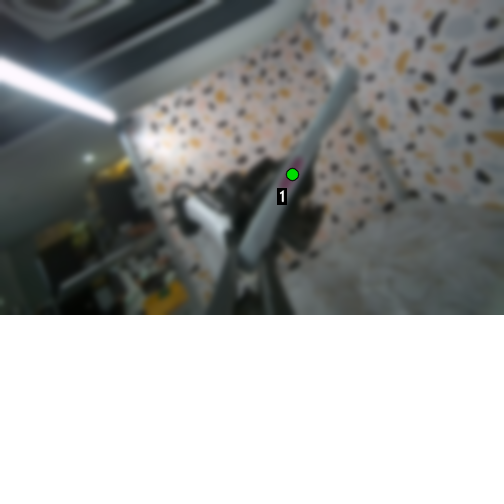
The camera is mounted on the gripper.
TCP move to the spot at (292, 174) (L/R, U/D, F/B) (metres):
0.025 right, 0.036 up, 0.020 forward
